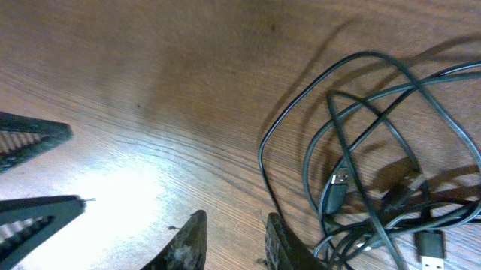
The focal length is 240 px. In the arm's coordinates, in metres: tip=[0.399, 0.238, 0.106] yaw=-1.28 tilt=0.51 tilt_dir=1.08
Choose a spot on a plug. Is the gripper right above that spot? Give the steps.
Plug: pixel (430, 239)
Where the gripper would land: (290, 167)
Offset right in the image ≈ 0.095 m
Offset up in the image ≈ -0.041 m
Image right, in the arm's axes = (cos(yaw), sin(yaw)) = (cos(-1.28), sin(-1.28)) = (0.287, -0.958)
Image up, in the arm's axes = (-sin(yaw), cos(yaw)) = (0.958, 0.287)
Move = offset right * image right + offset up * image up = 0.095 * (0.287, -0.958) + (-0.041) * (0.958, 0.287) = (-0.012, -0.103) m
Goal = tip + move = (0.399, 0.238) + (-0.012, -0.103) = (0.387, 0.135) m
Distance to move = sqrt((-0.012)^2 + (-0.103)^2) = 0.104 m
Lined up (within 0.02 m)? 0.104 >= 0.02, so no
